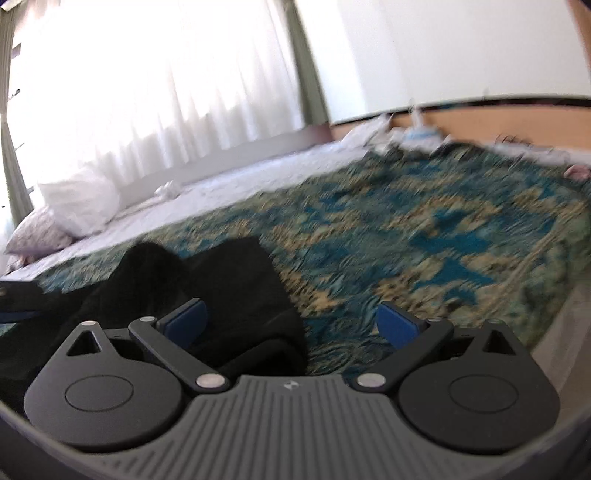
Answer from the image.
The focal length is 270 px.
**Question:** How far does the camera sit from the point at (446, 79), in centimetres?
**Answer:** roughly 73.0 centimetres

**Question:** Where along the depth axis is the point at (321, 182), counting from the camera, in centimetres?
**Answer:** roughly 60.3 centimetres

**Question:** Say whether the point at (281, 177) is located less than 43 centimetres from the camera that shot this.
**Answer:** no

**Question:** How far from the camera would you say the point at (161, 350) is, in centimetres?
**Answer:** roughly 6.7 centimetres

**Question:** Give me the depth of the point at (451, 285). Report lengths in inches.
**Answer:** roughly 6.6 inches

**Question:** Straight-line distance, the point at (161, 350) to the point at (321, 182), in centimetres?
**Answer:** roughly 56.7 centimetres

